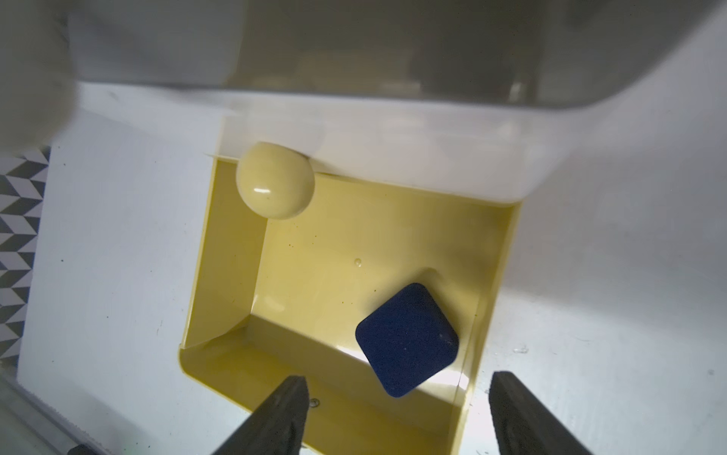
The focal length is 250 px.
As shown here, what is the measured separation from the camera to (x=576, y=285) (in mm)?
166

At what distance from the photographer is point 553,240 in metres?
0.171

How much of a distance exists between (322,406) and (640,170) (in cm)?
25.9

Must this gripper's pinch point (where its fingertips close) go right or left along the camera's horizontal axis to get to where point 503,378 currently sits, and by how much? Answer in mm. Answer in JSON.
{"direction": "right", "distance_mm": 36}

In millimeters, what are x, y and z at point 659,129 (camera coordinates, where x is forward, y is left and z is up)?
(156, -171, 62)

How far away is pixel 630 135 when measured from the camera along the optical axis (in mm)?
160

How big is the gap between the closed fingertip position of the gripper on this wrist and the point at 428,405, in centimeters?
11.7

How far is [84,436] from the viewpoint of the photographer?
30.3 cm

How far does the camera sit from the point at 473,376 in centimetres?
14.2

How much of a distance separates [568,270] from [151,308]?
395 millimetres

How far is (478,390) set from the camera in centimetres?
17.9

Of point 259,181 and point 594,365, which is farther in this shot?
point 594,365

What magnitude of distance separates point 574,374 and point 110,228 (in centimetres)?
47.8

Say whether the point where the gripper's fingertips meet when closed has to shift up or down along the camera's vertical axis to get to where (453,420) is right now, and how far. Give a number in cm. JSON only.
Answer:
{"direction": "down", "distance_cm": 6.9}

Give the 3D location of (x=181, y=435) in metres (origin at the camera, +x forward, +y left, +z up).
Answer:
(0.259, 0.205, -0.188)

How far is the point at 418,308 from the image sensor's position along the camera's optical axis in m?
0.170

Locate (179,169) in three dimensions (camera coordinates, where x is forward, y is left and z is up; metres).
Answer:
(0.272, 0.217, 0.068)

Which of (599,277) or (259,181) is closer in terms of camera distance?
(259,181)

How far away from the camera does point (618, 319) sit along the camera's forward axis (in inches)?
6.23

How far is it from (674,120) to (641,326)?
0.392 feet

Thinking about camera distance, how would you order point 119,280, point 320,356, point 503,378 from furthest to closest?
point 119,280, point 320,356, point 503,378

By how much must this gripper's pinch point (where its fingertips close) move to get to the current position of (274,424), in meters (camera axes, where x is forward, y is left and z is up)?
(-0.026, 0.034, 0.004)

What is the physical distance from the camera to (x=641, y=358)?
0.504 feet

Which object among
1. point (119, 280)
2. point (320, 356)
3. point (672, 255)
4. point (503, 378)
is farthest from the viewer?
point (119, 280)

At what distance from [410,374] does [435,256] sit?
0.076 m

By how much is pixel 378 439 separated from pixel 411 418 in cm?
3.0
